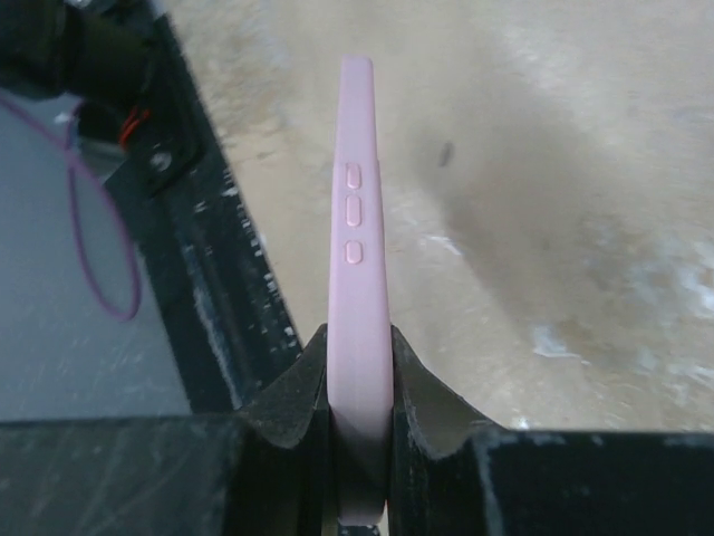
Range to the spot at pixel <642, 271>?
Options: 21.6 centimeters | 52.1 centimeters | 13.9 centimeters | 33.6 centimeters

21.6 centimeters

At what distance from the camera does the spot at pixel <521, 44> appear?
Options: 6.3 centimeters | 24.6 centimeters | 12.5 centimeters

24.6 centimeters

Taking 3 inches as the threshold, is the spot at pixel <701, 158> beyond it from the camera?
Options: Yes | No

Yes

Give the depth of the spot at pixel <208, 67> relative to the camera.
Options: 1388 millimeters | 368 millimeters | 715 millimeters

368 millimeters

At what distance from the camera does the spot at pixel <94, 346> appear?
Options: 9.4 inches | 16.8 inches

16.8 inches

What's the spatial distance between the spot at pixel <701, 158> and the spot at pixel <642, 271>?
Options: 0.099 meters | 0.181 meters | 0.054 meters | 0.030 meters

0.054 meters

